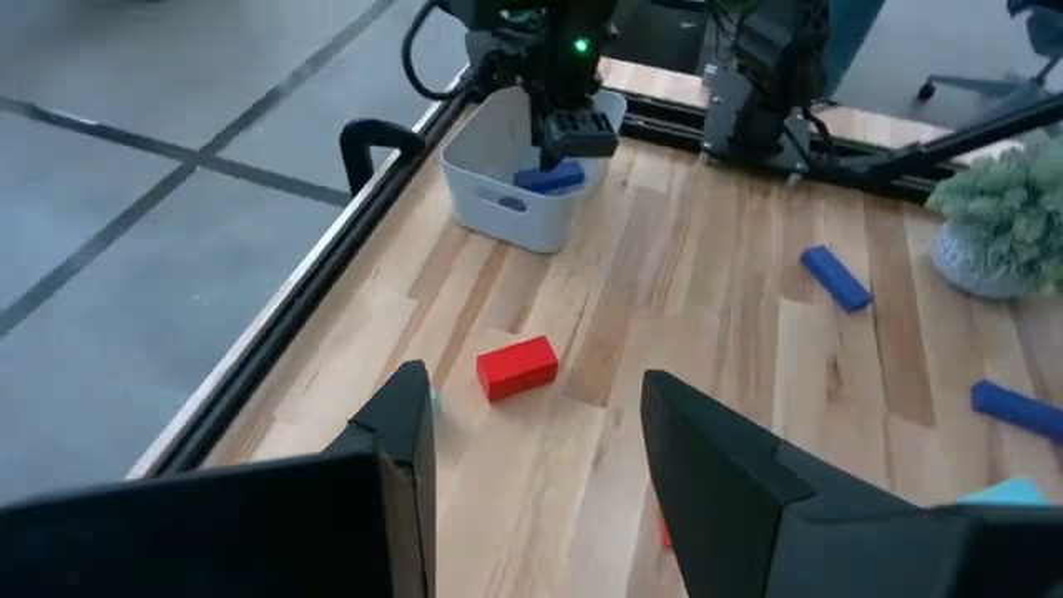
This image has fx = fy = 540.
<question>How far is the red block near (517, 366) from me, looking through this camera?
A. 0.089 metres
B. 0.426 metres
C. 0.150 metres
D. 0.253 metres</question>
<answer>B.</answer>
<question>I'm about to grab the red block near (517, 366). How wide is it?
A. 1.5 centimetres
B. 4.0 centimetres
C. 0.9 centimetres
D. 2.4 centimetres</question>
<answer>B.</answer>
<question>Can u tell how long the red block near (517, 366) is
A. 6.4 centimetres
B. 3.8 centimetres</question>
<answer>A.</answer>
